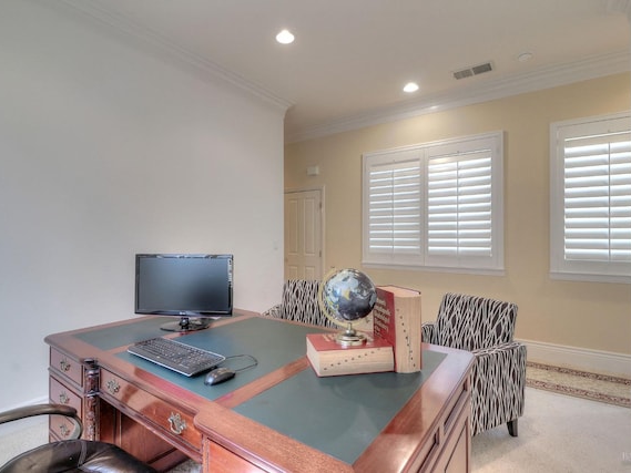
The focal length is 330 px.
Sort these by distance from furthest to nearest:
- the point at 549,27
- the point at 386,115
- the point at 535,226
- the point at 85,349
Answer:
the point at 386,115 > the point at 535,226 > the point at 549,27 > the point at 85,349

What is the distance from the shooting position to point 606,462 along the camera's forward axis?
1.93 metres

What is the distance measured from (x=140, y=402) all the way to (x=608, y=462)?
2.53 m

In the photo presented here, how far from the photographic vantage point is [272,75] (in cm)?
354

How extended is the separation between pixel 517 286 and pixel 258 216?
9.89 feet

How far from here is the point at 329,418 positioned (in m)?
0.91

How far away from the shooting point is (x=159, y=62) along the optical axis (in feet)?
9.49

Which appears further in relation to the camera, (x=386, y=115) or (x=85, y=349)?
(x=386, y=115)

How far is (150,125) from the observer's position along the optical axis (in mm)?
2843

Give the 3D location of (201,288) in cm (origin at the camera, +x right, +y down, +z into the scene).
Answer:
(-65, 30, 186)

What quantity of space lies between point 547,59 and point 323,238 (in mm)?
3349

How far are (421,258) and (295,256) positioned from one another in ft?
6.93

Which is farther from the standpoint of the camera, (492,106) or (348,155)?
(348,155)

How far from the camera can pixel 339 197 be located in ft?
16.4

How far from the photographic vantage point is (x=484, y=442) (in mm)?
2123

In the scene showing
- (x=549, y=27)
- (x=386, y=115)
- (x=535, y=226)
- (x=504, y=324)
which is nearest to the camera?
(x=504, y=324)

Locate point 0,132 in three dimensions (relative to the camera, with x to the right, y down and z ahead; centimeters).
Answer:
(-202, -67, 205)

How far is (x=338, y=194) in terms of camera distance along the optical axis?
4993 mm

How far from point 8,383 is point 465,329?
307cm

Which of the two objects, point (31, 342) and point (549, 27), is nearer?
point (31, 342)

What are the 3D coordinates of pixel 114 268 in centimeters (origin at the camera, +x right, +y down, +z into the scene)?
(-162, 26, 261)

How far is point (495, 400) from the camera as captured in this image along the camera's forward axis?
6.51 ft

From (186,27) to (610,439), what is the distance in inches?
168
